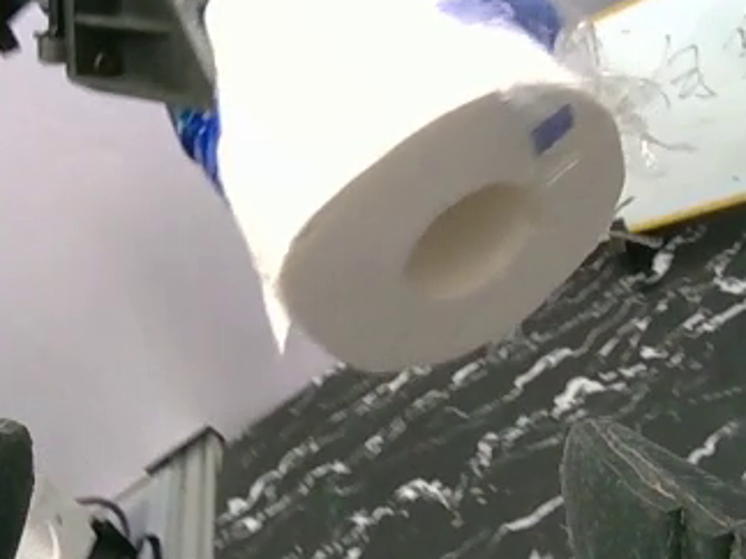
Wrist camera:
In the gripper's forward direction, the gap from the tips to the white roll measures 9 cm.
To bring the tool in line with the white roll, nudge it right.
